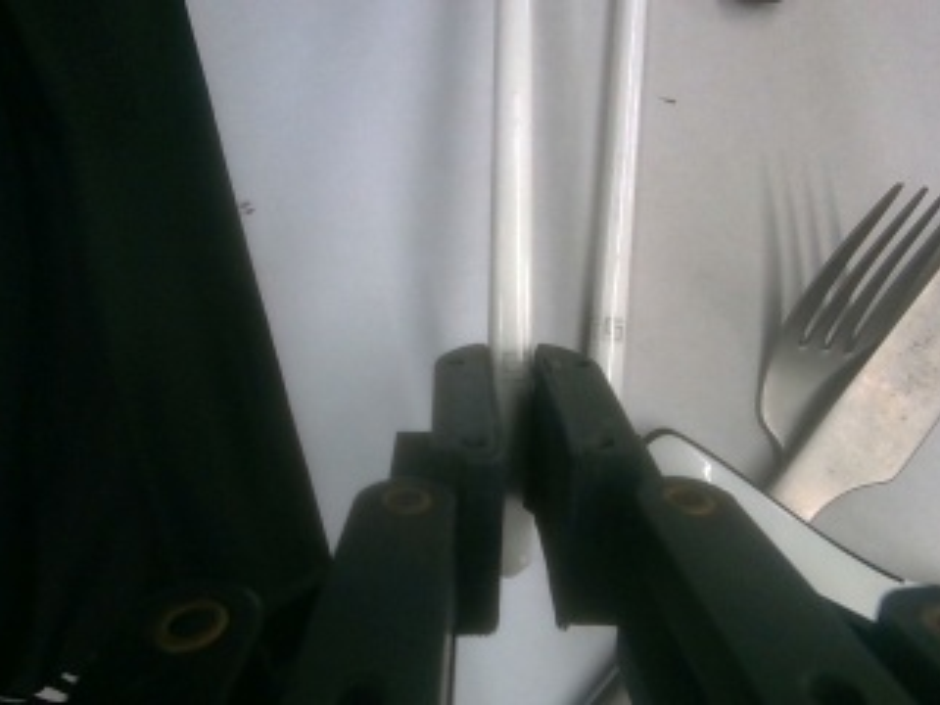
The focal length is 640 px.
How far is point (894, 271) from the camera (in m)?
0.152
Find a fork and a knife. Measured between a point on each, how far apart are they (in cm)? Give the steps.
Fork: at (865, 286), depth: about 15.2 cm
Knife: at (868, 433), depth: about 14.6 cm
Offset in the image plane: about 3.5 cm
Depth offset = 15.2 - 14.6 = 0.6 cm
Straight-line distance = sqrt(offset in the image plane^2 + depth offset^2) = sqrt(3.5^2 + 0.6^2) = 3.6 cm
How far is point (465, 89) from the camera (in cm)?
13.9
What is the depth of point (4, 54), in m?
0.152
